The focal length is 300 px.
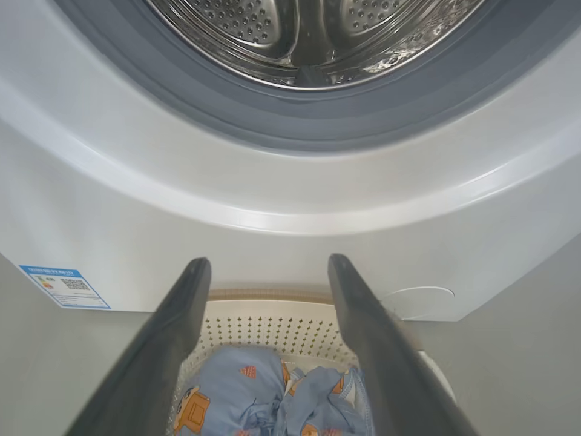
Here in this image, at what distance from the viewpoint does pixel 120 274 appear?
0.329 metres

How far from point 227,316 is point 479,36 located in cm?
34.4

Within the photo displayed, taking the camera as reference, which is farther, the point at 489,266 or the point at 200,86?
the point at 489,266

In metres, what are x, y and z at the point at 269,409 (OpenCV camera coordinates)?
(-0.023, 0.207, 0.328)

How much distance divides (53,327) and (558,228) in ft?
2.004

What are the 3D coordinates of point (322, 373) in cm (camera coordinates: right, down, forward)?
(3.6, 17.9, 35.2)

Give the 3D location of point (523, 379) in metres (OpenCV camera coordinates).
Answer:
(0.330, 0.230, 0.436)

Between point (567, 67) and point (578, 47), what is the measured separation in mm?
12

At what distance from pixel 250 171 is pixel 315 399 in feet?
0.797

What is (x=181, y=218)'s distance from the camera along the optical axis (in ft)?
0.850

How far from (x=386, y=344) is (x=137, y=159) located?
221mm

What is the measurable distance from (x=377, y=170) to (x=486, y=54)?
103mm

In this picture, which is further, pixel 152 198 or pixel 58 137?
pixel 152 198

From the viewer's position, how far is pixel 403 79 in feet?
0.752

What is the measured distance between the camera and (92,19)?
6.09 inches

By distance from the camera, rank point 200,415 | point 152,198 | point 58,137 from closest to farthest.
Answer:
point 58,137 < point 152,198 < point 200,415

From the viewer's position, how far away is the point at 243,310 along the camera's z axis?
0.349 m

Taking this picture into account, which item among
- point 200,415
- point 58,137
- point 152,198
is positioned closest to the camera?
point 58,137

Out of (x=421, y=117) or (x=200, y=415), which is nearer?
(x=421, y=117)

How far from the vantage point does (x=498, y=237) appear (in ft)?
0.974

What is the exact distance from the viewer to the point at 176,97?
0.195 meters

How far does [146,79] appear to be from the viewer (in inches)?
7.24

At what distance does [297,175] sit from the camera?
251 mm
